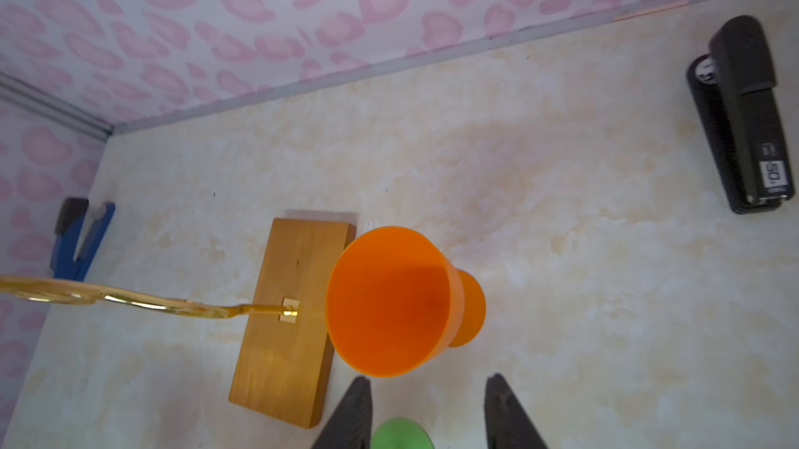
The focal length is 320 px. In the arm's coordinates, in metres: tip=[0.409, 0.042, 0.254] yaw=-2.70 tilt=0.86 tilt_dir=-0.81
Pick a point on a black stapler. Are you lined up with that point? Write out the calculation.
Black stapler: pixel (732, 76)
Where the gripper would land if lowered vertically: (508, 350)
Error right in the image: about 0.206 m
Error up in the image: about 0.204 m
Image right, in the arm's axes = (cos(yaw), sin(yaw)) = (cos(-2.70), sin(-2.70)) = (-0.904, -0.427)
Image up, in the arm's axes = (-sin(yaw), cos(yaw)) = (0.427, -0.904)
Move = error right * image right + error up * image up = 0.206 * (-0.904, -0.427) + 0.204 * (0.427, -0.904) = (-0.099, -0.272) m
New position = tip + move = (0.409, 0.042) + (-0.099, -0.272) = (0.310, -0.230) m
Distance to move = sqrt((-0.099)^2 + (-0.272)^2) = 0.289 m
Lined up (within 0.02 m)? 0.289 >= 0.02, so no
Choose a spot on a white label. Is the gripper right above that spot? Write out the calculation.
White label: pixel (770, 167)
Where the gripper would land if lowered vertically: (508, 350)
Error right in the image: about 0.219 m
Error up in the image: about 0.130 m
Image right, in the arm's axes = (cos(yaw), sin(yaw)) = (cos(-2.70), sin(-2.70)) = (-0.904, -0.427)
Image up, in the arm's axes = (-sin(yaw), cos(yaw)) = (0.427, -0.904)
Move = error right * image right + error up * image up = 0.219 * (-0.904, -0.427) + 0.130 * (0.427, -0.904) = (-0.142, -0.211) m
New position = tip + move = (0.409, 0.042) + (-0.142, -0.211) = (0.267, -0.169) m
Distance to move = sqrt((-0.142)^2 + (-0.211)^2) = 0.254 m
Lined up (within 0.02 m)? 0.254 >= 0.02, so no
